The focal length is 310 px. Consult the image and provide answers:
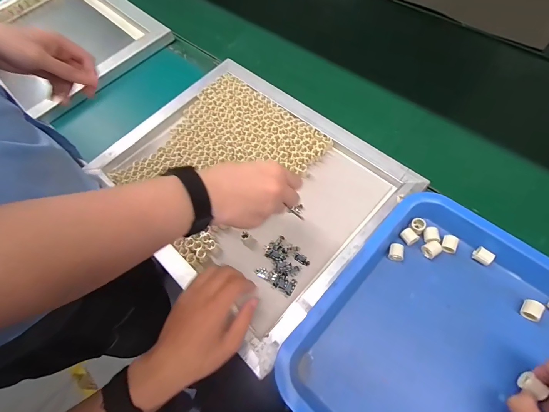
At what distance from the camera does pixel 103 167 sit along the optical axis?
1.812 feet

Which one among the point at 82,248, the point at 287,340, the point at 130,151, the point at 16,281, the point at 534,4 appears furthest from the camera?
the point at 534,4

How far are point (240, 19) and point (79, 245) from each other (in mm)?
1471

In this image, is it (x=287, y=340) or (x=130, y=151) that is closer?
(x=287, y=340)

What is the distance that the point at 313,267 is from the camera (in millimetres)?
444

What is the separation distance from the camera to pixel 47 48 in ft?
1.403

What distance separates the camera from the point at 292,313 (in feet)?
1.347

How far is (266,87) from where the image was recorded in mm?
582

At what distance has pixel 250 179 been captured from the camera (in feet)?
1.031

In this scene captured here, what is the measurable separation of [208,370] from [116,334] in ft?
0.990

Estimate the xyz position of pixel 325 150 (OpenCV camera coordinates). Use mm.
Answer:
(86, -94, 518)

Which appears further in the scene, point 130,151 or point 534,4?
point 534,4

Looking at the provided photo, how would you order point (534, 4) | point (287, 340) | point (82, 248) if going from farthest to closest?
point (534, 4), point (287, 340), point (82, 248)

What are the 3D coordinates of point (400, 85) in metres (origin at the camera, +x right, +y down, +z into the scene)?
(0.453, -0.433, 1.103)

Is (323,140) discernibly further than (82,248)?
Yes

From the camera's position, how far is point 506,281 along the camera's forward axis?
408 mm

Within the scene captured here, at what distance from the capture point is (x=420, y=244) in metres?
0.436

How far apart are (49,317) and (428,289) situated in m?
0.472

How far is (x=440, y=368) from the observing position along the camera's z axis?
385 millimetres

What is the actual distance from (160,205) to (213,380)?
0.434 m

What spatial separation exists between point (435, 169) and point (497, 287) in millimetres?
334

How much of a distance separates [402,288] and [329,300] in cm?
11.0

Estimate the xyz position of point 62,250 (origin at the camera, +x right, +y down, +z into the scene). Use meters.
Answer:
(-0.145, 0.030, 0.209)
